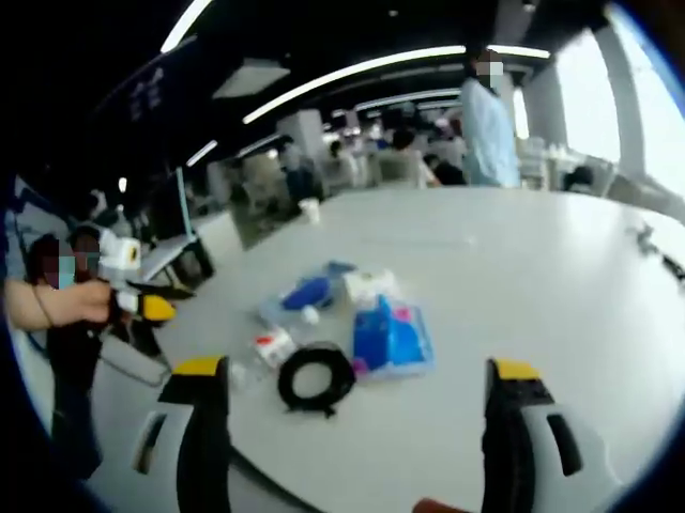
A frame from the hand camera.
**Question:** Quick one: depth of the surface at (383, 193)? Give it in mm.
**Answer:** Roughly 1094 millimeters from the viewpoint.

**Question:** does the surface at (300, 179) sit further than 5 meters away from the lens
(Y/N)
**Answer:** N

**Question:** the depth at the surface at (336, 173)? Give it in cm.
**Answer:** Depth: 290.5 centimeters.

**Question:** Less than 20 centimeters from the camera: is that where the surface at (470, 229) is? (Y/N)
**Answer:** N

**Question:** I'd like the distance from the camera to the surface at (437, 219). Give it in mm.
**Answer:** That's 682 millimeters.

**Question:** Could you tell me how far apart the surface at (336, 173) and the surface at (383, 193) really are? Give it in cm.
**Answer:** They're about 203.5 centimeters apart.

